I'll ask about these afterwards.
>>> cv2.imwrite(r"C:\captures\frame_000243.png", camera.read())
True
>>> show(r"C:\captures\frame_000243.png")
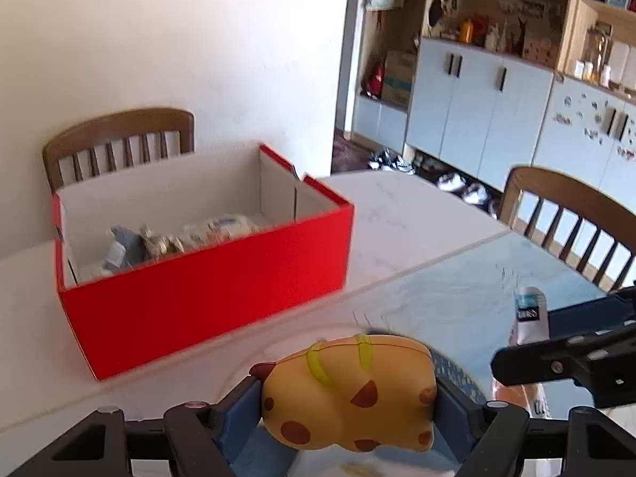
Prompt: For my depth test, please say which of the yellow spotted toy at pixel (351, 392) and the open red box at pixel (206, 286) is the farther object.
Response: the open red box

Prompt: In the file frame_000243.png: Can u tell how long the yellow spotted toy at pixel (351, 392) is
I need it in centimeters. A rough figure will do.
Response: about 6cm

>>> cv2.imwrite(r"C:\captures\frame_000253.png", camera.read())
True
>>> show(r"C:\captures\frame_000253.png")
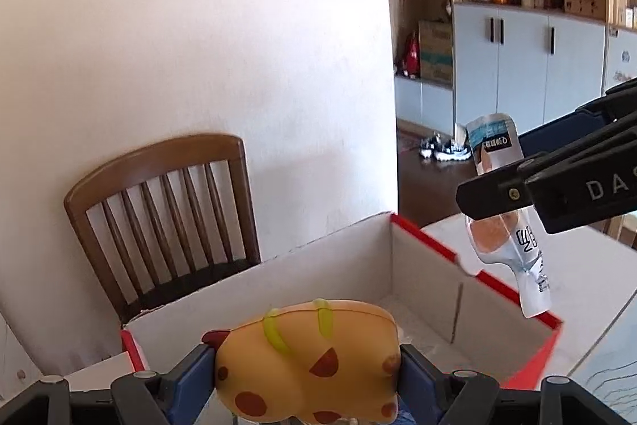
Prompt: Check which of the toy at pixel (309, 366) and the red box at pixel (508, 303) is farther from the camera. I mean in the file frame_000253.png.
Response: the red box

